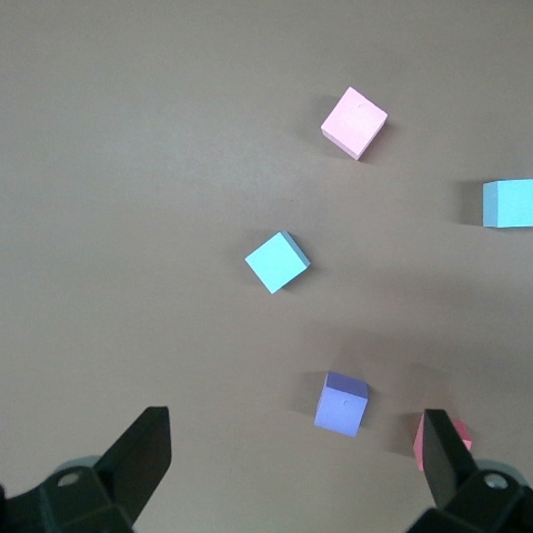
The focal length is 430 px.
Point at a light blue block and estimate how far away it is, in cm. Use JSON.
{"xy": [279, 260], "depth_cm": 57.2}
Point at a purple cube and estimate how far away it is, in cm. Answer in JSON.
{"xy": [345, 394], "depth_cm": 59.2}
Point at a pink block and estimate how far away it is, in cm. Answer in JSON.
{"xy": [355, 121], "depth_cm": 54.5}
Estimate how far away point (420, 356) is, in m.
0.638
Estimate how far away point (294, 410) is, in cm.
66.1
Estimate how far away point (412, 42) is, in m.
0.585
